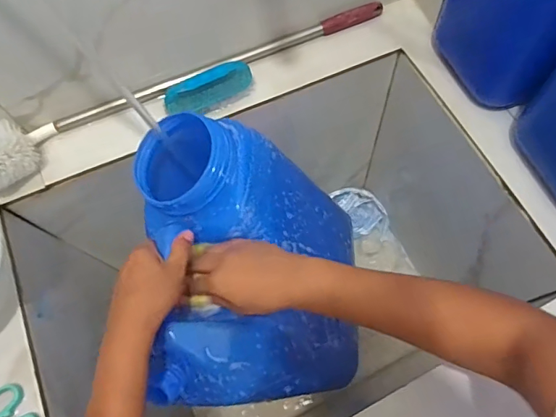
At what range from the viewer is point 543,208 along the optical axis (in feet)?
1.776

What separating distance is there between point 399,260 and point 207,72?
57.0 centimetres

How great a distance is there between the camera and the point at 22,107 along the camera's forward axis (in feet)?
1.942

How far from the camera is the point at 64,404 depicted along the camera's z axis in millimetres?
522

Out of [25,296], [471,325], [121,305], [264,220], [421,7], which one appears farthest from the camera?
[421,7]

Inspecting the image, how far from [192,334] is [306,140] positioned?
22.76 inches

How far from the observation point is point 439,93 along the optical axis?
62.1 cm

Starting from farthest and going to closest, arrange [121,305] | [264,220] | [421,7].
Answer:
[421,7]
[264,220]
[121,305]

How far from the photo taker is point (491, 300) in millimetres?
369

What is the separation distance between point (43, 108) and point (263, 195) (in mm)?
314

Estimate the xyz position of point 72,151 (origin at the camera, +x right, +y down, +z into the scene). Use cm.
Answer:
(-27.1, -7.6, 62.7)

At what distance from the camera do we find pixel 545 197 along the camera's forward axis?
21.36 inches

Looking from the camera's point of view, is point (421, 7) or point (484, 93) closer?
point (484, 93)

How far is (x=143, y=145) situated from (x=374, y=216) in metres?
0.584

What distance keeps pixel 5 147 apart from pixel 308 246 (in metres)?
0.384

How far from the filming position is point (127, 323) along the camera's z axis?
0.390 m

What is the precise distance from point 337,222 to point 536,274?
0.292 metres

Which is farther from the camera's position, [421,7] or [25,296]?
[421,7]

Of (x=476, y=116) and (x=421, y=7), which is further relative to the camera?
(x=421, y=7)

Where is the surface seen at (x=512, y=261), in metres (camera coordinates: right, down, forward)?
(0.330, 0.075, 0.604)

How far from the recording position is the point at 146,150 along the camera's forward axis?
0.547m

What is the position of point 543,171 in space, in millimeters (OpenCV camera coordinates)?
(329, -45, 528)

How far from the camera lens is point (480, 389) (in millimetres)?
471
